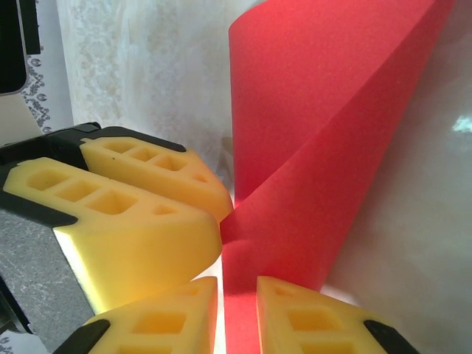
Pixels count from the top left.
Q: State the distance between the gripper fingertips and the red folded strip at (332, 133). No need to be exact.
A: 56 mm.
